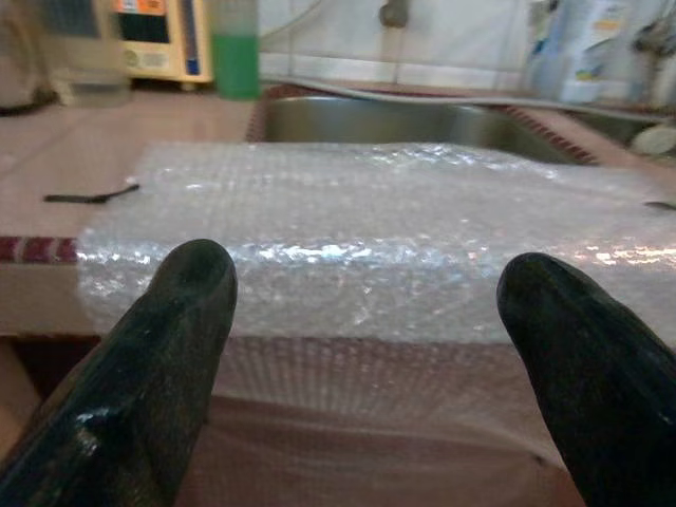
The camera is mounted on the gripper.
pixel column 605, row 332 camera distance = 6.9 centimeters
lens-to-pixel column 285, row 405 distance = 37.6 centimeters
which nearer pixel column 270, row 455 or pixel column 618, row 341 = pixel column 618, row 341
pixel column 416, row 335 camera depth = 28.2 centimeters
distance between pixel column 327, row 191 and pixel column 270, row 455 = 34.6 centimeters
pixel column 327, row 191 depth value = 32.2 centimeters
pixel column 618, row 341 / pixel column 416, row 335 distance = 21.9 centimeters
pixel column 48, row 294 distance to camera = 28.5 centimeters
